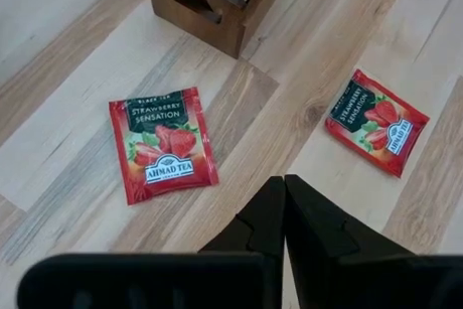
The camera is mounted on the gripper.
width of the red tea sachet at pixel 167,163 in scene	6.3 cm
the red tea sachet at pixel 167,163 depth (from camera)	23.1 cm
